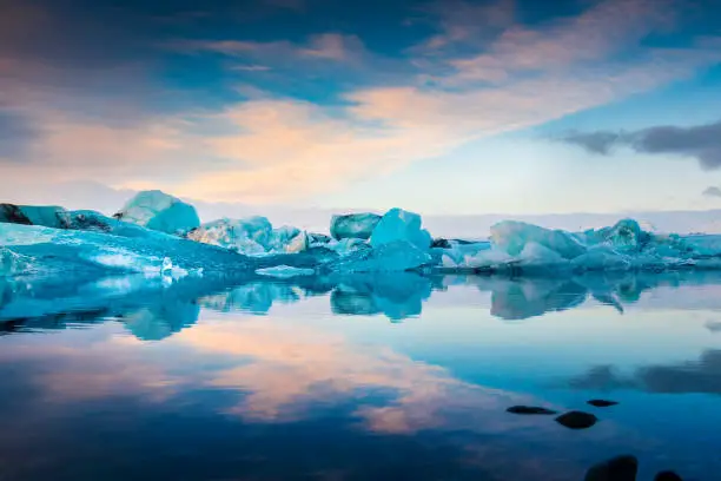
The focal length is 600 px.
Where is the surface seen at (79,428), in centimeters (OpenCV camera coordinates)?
(-163, 109, 346)

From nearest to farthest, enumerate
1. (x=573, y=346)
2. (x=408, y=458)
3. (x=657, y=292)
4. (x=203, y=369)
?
(x=408, y=458) → (x=203, y=369) → (x=573, y=346) → (x=657, y=292)

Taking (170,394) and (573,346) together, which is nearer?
(170,394)

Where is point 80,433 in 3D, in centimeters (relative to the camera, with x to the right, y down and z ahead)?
(-158, 109, 337)

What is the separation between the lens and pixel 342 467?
2883 millimetres

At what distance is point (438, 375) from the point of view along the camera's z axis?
4902 millimetres

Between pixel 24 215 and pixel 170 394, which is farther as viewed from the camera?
pixel 24 215

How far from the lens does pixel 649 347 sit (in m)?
6.22

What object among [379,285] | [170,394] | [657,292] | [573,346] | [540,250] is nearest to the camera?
[170,394]

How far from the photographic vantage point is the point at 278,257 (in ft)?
94.7

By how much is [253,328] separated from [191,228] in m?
30.6

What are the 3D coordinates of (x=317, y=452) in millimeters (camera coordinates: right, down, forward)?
(-222, 1091, 3086)

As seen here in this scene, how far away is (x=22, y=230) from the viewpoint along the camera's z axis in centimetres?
2150

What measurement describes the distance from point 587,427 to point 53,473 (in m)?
2.83

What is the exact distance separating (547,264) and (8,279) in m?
18.7

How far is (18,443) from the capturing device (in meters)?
3.18

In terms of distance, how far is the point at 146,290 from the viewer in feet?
47.5

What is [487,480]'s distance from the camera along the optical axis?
8.96ft

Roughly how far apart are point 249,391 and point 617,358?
344 cm

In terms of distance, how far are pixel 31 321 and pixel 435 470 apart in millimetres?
7457

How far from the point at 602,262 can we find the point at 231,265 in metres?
15.2

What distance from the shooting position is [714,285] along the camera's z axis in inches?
607

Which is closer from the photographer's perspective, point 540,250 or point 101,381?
point 101,381
